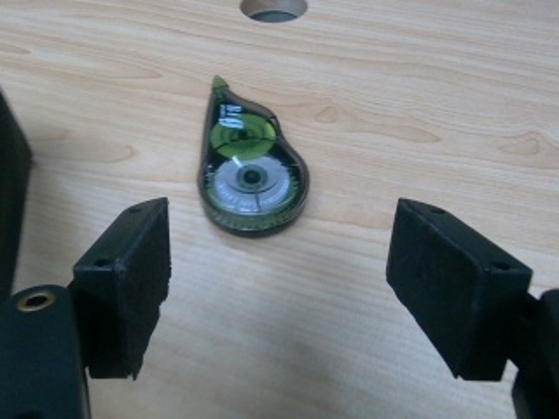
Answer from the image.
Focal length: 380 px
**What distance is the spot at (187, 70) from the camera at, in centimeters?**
~23.1 cm

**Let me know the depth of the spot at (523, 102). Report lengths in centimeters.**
~22.3 cm

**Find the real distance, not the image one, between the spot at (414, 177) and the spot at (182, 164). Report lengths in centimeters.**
~11.3 cm

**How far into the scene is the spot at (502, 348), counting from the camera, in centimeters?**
~7.6 cm

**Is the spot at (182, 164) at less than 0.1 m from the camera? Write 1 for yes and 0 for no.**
0

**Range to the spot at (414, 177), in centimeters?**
~18.8 cm

